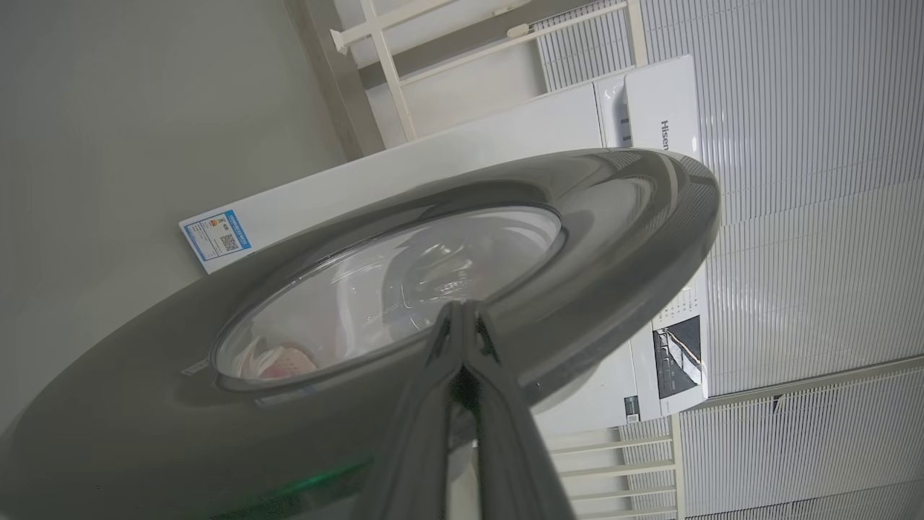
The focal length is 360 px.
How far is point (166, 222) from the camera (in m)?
0.599
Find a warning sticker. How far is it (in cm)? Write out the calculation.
Pixel: (216, 233)
Endpoints: (210, 216), (223, 255)
Apparent span = √((223 - 210)² + (255 - 216)²) = 41 px
True span ≈ 6.5 cm
Distance = focal length × true span / apparent span = 360 × 6.5 / 41 = 57.1 cm
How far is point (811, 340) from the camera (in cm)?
137.4
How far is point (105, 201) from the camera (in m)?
0.513
